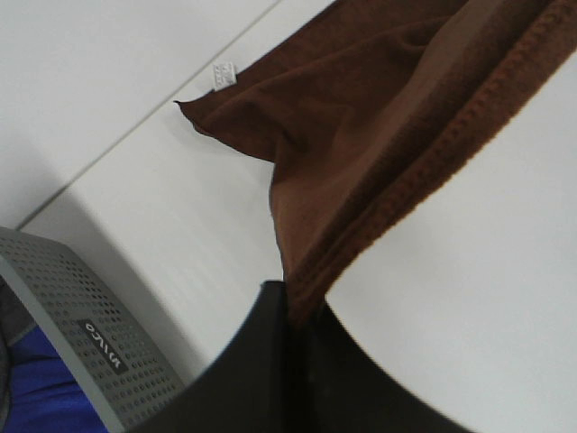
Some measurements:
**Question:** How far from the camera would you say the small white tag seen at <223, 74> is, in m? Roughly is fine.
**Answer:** 0.51 m

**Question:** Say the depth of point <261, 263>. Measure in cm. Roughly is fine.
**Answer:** 47 cm

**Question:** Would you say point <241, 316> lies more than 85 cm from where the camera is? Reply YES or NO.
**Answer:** NO

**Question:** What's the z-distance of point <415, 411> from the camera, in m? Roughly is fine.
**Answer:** 0.06 m

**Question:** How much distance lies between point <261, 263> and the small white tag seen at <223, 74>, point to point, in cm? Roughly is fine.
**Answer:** 22 cm

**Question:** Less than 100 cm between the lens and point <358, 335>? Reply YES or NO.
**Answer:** YES

